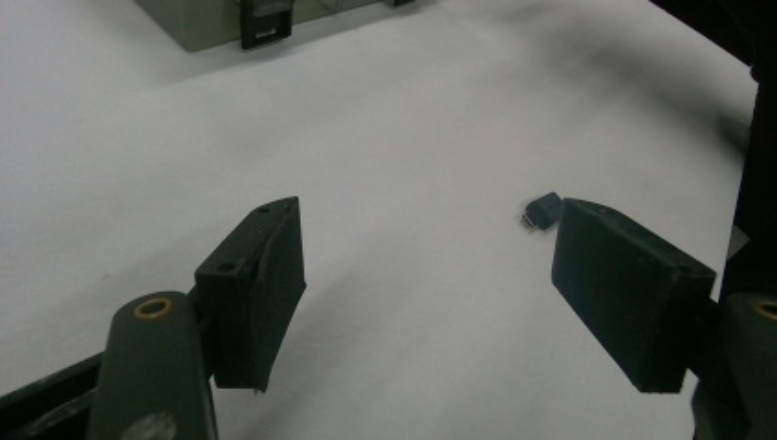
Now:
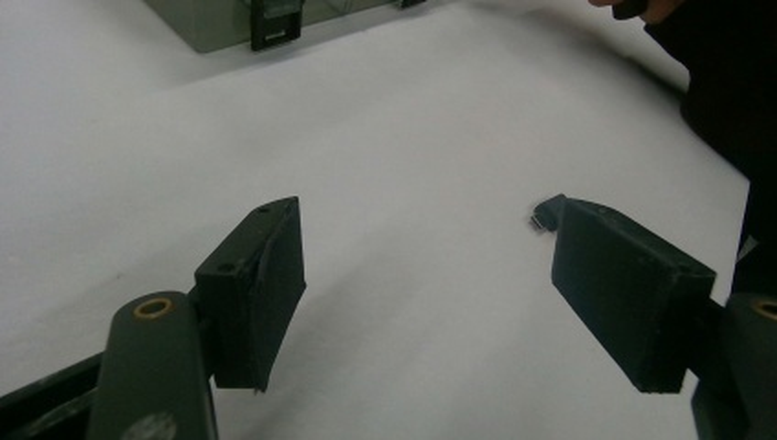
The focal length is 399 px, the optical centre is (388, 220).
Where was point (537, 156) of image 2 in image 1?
[530, 155]
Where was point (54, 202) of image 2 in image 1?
[40, 202]
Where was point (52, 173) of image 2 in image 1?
[38, 173]
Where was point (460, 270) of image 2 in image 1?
[452, 269]
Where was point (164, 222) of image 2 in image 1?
[152, 222]
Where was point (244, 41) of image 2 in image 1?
[234, 39]
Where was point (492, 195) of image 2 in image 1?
[484, 193]
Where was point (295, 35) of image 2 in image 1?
[286, 34]
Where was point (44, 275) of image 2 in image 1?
[30, 277]
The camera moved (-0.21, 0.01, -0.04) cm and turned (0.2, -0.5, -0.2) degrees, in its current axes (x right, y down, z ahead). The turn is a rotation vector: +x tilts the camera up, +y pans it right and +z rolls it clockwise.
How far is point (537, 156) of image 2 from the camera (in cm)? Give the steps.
In image 1: (530, 155)
Lens distortion: small
Corrected for the turn = (530, 155) rotated by (-0.2, 0.5, 0.2) degrees = (534, 157)
Disparity in x = 534 − 537 = -3 px, too small to triangulate
Depth ≈ 22.3 cm
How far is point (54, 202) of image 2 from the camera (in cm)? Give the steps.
In image 1: (40, 202)
Lens distortion: small
Corrected for the turn = (40, 202) rotated by (-0.2, 0.5, 0.2) degrees = (46, 202)
Disparity in x = 46 − 54 = -8 px, too small to triangulate
Depth ≈ 12.7 cm
